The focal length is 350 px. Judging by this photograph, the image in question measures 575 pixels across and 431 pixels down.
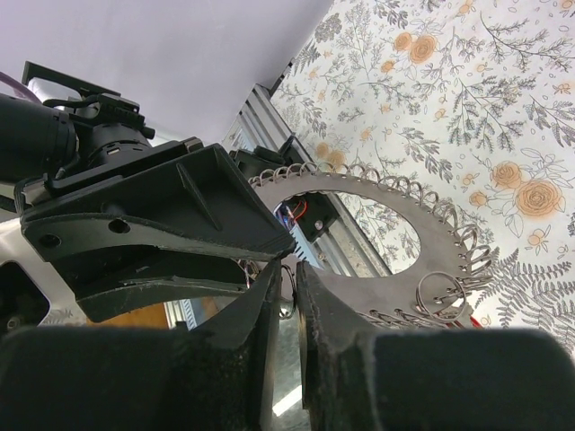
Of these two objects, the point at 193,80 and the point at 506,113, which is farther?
the point at 193,80

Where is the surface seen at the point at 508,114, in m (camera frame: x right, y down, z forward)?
(0.246, -0.119, 0.394)

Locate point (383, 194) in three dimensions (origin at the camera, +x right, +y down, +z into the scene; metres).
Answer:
(0.068, -0.019, 0.260)

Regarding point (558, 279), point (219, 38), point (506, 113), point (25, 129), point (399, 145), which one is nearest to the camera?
point (25, 129)

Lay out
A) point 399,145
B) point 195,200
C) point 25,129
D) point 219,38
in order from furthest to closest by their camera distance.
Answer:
point 219,38 > point 399,145 > point 25,129 > point 195,200

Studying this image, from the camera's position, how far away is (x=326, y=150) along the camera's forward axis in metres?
0.59

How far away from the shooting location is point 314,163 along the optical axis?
0.59m

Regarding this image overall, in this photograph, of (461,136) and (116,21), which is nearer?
(461,136)

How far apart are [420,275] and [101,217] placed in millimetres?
167

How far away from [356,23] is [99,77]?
18.70 inches

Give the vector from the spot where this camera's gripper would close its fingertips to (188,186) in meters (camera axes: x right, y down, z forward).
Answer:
(-0.052, -0.036, 0.031)

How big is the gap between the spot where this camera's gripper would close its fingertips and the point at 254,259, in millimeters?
16

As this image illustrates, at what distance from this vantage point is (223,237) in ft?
0.52

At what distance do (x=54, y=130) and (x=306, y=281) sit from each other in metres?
0.21

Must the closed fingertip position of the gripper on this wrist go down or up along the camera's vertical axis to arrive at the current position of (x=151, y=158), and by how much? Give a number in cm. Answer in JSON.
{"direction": "up", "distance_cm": 5.2}

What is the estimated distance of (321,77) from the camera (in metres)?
0.63

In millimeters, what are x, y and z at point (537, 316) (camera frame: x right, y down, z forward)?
(245, 96, 345)

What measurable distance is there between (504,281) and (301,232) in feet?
1.03

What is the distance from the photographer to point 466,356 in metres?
0.03

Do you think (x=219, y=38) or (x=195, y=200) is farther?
(x=219, y=38)

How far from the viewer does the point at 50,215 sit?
0.527 ft

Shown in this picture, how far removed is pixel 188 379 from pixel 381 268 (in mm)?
471

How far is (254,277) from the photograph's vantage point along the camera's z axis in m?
0.17

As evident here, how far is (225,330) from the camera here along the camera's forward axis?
0.243 feet

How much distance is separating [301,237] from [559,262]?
1.174 ft

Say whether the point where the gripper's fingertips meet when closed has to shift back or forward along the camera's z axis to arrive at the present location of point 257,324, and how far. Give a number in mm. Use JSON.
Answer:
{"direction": "back", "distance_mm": 71}

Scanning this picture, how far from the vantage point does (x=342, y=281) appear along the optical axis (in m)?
0.19
